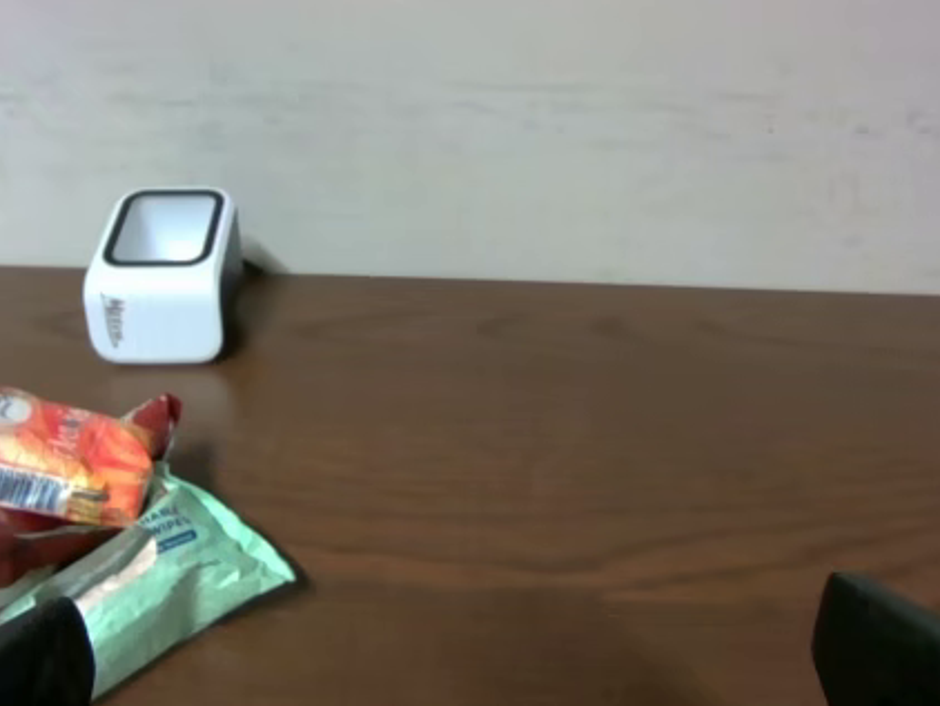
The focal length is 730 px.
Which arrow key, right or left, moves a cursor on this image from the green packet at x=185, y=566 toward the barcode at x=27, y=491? left
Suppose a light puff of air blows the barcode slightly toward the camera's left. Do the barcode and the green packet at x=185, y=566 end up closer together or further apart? further apart
